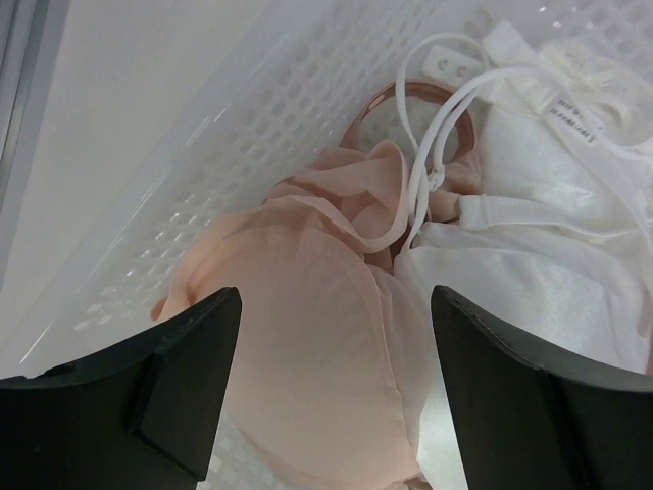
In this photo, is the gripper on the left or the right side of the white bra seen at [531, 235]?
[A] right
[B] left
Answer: B
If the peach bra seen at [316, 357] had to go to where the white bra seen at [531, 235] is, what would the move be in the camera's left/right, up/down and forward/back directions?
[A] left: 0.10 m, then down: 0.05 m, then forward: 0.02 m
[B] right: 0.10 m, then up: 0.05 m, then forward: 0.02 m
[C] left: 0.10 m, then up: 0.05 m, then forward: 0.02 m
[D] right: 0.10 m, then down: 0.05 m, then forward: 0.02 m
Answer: B
